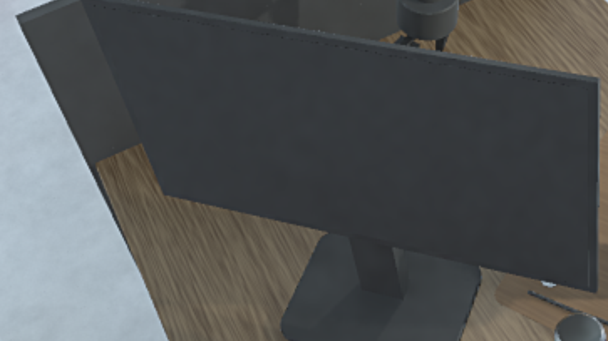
The distance from the monitor at (367, 166) to the spot at (394, 293) is 0.26 m.
The camera's distance to the spot at (441, 331) comes out to 1.43 m.
Of the spot at (268, 189) and the spot at (56, 219), the more remote from the camera is the spot at (56, 219).
A straight line from the spot at (268, 189) to the spot at (56, 219) would be 1.45 m long.
Seen from the camera, the spot at (394, 293) lies at a depth of 1.47 m.
The distance between the lens and the spot at (376, 331) is 1.45 m.
For the spot at (166, 224) versus the monitor at (367, 166), closer to the camera is the monitor at (367, 166).
Looking through the camera, the spot at (354, 249) is about 1.42 m away.
